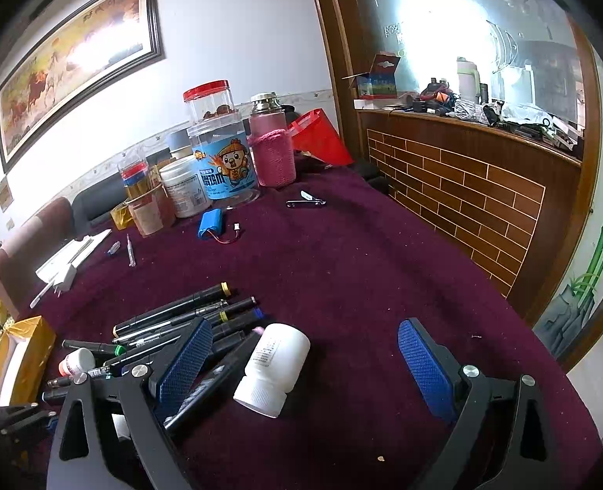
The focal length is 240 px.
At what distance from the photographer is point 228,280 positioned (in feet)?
0.822

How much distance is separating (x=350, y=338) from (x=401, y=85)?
4.102ft

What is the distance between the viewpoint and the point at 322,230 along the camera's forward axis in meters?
0.298

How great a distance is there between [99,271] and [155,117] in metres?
1.452

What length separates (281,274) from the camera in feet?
0.804

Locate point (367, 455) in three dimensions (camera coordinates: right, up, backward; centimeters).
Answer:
(3.8, -12.1, -9.4)

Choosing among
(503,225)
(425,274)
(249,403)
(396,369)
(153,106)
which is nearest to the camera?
(249,403)

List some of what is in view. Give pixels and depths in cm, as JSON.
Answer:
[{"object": "maroon tablecloth", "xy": [360, 272], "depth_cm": 22.7}]

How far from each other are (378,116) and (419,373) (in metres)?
1.181

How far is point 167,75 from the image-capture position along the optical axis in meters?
1.121

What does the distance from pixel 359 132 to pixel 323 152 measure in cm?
42.9

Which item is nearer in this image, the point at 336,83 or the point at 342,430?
the point at 342,430

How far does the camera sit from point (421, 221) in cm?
26.5

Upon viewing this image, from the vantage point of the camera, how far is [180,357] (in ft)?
0.253

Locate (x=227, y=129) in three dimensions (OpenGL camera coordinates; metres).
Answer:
(-0.120, 0.191, -0.348)

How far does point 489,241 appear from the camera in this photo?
0.609m

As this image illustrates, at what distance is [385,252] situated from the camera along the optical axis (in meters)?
0.240

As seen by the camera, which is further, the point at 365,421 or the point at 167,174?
the point at 167,174
